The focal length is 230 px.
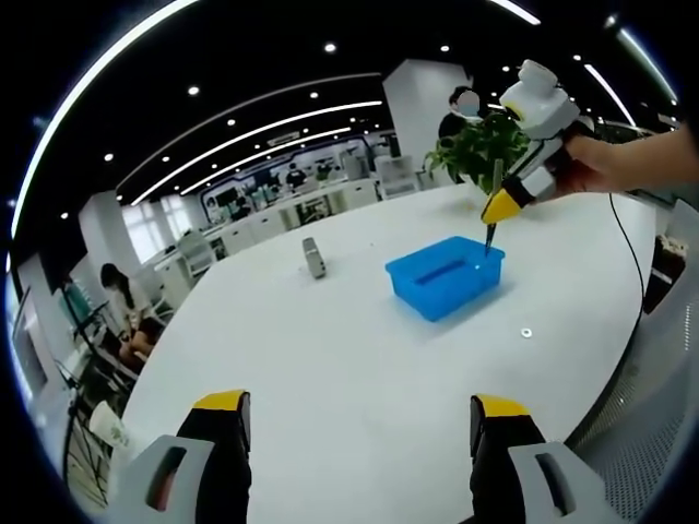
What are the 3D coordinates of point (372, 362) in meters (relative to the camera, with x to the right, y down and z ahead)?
(0.014, 0.098, 0.272)

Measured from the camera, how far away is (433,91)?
7.106 feet

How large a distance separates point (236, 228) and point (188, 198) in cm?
409.2

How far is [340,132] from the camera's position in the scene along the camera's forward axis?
13.974 ft

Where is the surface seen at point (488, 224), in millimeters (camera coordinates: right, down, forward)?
(145, -68, 230)

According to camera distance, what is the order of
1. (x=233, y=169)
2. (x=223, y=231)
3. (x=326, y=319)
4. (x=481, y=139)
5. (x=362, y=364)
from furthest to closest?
(x=233, y=169) → (x=223, y=231) → (x=481, y=139) → (x=326, y=319) → (x=362, y=364)

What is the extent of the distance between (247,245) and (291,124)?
10.646ft

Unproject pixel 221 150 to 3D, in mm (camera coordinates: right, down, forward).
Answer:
(-3073, -2913, 3723)

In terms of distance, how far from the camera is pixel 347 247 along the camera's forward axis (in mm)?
651

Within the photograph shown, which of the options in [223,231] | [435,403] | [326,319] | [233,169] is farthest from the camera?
[233,169]

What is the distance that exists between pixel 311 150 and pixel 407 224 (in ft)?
15.557

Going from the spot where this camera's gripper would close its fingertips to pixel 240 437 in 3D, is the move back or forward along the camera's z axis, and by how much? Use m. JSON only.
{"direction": "back", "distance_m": 0.047}

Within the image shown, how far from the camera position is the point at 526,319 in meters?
0.253

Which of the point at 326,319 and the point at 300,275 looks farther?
the point at 300,275

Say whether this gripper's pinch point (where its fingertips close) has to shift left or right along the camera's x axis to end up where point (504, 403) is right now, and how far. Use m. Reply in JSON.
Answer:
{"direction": "right", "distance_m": 0.065}

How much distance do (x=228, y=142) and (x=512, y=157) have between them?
494.2 cm

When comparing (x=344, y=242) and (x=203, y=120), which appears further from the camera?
(x=203, y=120)

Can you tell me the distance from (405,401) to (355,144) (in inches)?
208.50

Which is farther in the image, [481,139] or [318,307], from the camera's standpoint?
[481,139]

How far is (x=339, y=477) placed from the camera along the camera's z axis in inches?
6.00

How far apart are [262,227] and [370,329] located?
2472 mm

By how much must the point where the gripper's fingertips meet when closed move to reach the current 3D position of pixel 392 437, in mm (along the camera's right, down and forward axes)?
(25, 86, 66)

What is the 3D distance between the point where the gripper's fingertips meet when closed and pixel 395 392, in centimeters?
12.9

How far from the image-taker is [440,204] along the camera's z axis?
0.846 metres

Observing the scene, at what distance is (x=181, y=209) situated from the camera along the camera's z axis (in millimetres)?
4473

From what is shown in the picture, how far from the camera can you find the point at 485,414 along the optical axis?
80 millimetres

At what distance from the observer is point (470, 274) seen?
0.968ft
